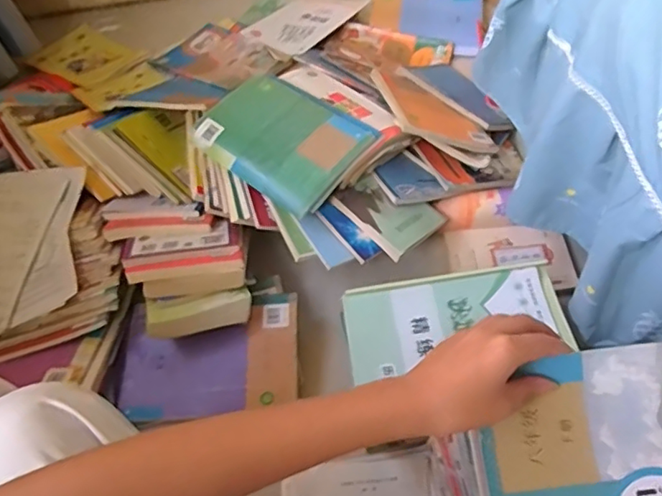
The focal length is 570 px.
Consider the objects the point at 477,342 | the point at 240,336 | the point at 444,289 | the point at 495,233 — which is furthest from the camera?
the point at 495,233

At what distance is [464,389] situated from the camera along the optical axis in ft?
1.156

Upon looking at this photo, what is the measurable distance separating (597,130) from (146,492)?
65.7 cm

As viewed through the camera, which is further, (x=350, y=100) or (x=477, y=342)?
(x=350, y=100)

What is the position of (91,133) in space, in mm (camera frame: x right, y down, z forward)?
(-395, -190, 1005)

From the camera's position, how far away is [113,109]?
105.3 cm

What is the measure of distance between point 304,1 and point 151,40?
1.540ft

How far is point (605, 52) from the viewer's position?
2.055 ft

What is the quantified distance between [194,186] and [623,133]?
2.168 ft

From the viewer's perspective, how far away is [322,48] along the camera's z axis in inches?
48.05

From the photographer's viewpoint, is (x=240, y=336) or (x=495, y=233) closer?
(x=240, y=336)

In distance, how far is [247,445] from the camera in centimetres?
32.5

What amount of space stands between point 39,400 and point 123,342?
0.437 meters

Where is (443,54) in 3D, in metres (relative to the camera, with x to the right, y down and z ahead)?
(0.255, -0.432, 1.271)

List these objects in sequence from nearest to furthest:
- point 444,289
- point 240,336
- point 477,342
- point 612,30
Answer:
1. point 477,342
2. point 612,30
3. point 444,289
4. point 240,336

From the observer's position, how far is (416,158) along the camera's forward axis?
3.383 feet

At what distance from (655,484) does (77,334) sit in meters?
0.785

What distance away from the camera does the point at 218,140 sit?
955mm

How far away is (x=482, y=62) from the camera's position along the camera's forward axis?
1006 millimetres

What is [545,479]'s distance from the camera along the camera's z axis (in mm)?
385

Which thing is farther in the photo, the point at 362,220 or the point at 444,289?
the point at 362,220

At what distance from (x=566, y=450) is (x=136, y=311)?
712mm

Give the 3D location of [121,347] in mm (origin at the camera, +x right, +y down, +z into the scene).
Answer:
(-315, 152, 894)
